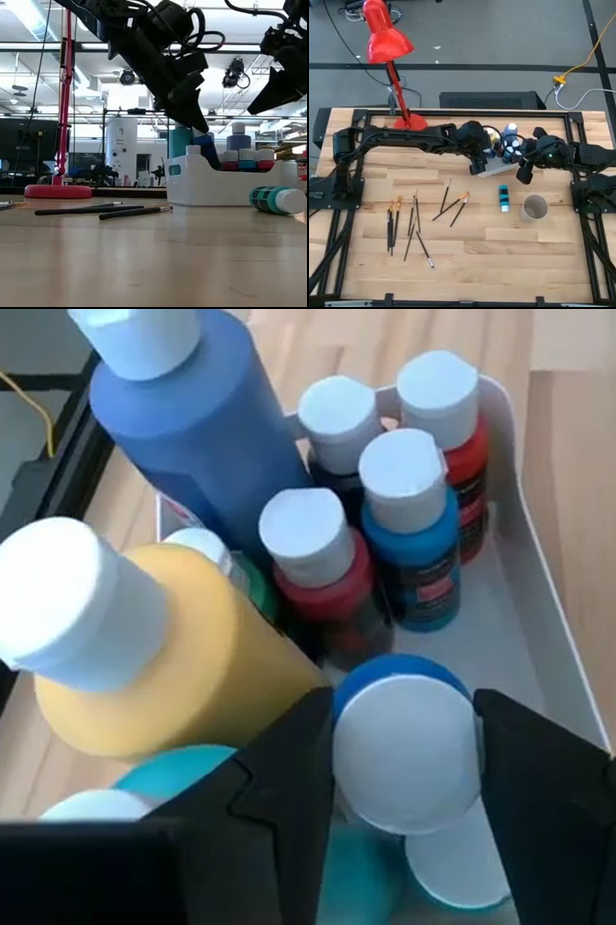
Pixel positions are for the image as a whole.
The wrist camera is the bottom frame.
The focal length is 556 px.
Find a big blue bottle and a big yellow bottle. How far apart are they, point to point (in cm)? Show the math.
Big blue bottle: at (205, 421), depth ≈ 14.8 cm
Big yellow bottle: at (146, 660), depth ≈ 10.6 cm
Offset in the image plane ≈ 6.1 cm
Depth offset = 14.8 − 10.6 = 4.2 cm
Distance = √(offset in the image plane² + depth offset²) = √(6.1² + 4.2²) = 7.4 cm
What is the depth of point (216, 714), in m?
0.113
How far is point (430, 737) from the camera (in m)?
0.093
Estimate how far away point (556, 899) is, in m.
0.070
